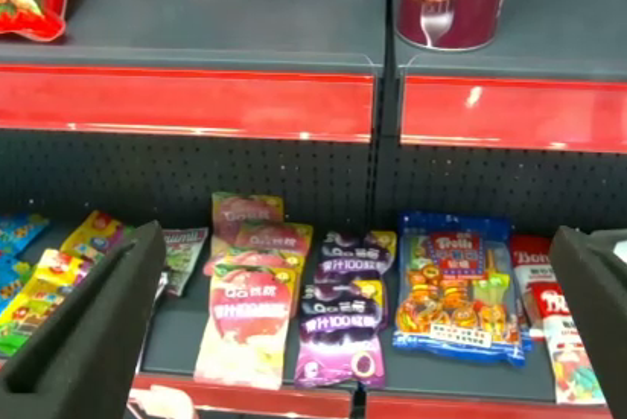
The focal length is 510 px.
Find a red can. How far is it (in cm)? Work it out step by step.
Location: (448, 9)
Edges: (399, 15), (498, 15)
Span in the image = 498 - 399 = 99 px
Real span: about 6.6 cm
Distance from the camera = focal length * real span / span in the image = 510 * 6.6 / 99 = 34.0 cm
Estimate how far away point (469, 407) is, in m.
0.60
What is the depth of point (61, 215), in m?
0.86
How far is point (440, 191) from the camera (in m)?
0.75
